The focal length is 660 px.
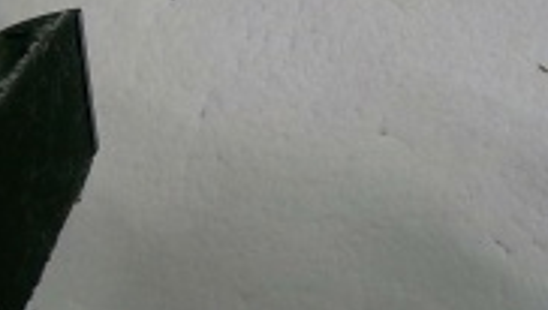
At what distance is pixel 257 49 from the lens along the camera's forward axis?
0.473 ft

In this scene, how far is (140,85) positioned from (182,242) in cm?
3.7

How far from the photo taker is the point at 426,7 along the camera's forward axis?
0.497 feet

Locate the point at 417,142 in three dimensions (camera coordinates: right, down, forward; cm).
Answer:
(2.9, -0.3, 13.4)

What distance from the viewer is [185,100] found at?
13.7cm

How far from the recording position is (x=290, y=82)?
14.0 cm

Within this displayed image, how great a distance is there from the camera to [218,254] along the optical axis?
122 millimetres

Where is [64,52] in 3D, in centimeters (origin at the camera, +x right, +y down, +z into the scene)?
(-2.8, -1.4, 8.8)

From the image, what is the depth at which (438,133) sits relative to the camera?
0.135 m

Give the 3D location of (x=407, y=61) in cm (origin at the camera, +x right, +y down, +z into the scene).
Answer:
(3.0, -2.1, 14.4)

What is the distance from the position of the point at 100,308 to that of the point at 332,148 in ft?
0.173

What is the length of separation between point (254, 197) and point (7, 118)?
61mm

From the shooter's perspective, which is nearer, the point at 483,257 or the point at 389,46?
the point at 483,257

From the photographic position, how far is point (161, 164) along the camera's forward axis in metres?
0.130

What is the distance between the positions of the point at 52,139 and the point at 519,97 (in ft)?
0.323

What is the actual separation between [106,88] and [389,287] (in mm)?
70

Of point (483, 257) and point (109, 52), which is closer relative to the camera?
point (483, 257)

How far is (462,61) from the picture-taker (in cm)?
14.4

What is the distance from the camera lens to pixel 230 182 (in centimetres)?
12.9

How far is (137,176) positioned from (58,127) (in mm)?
43
